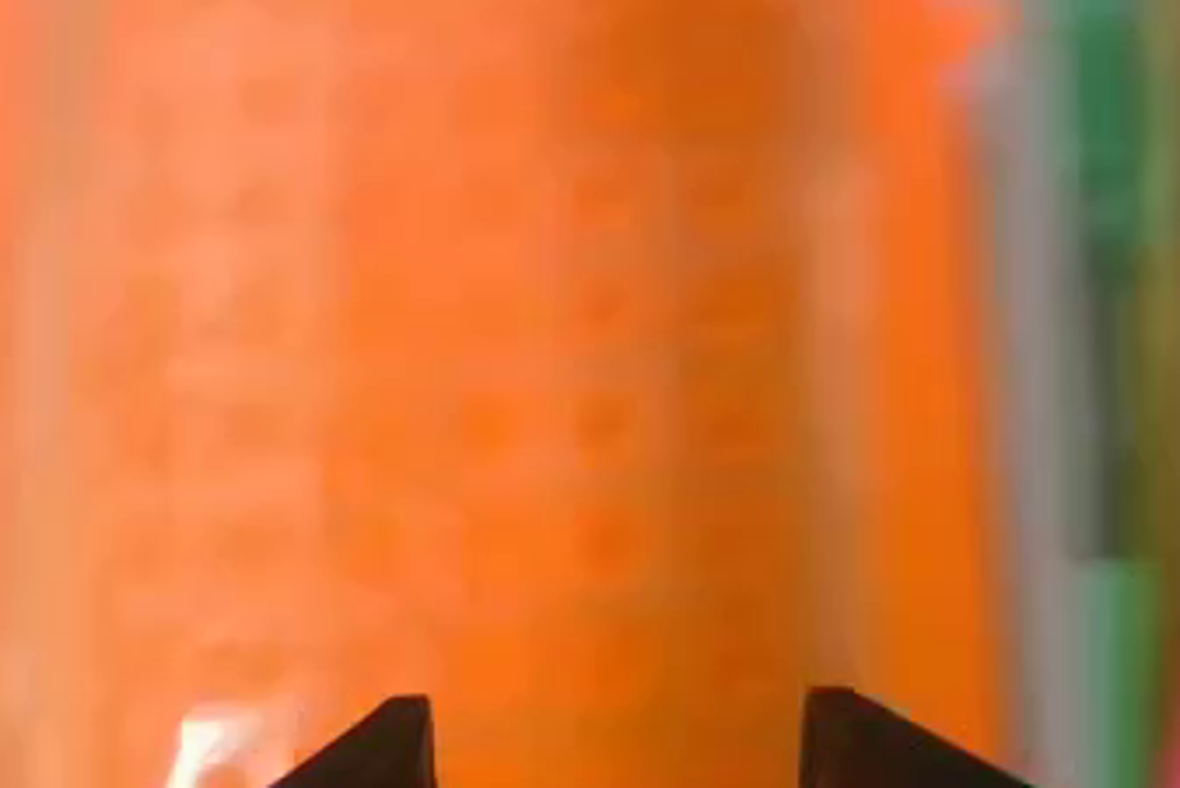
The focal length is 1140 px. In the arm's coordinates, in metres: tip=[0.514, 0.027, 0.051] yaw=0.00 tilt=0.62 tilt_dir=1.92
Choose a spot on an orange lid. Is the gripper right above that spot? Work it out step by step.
Orange lid: at (554, 611)
Spot straight below the gripper: (678, 765)
Offset right in the image ≈ -0.016 m
Offset up in the image ≈ 0.021 m
Image right, in the arm's axes = (cos(yaw), sin(yaw)) = (cos(0.00), sin(0.00)) = (1.000, 0.000)
Image up, in the arm's axes = (-sin(yaw), cos(yaw)) = (0.000, 1.000)
Move = offset right × image right + offset up × image up = -0.016 × (1.000, 0.000) + 0.021 × (0.000, 1.000) = (-0.016, 0.021) m
Target = tip + move = (0.514, 0.027) + (-0.016, 0.021) = (0.498, 0.048) m
Length of the move = √((-0.016)² + 0.021²) = 0.026 m
Lined up (within 0.02 m)? 0.026 ≥ 0.02, so no
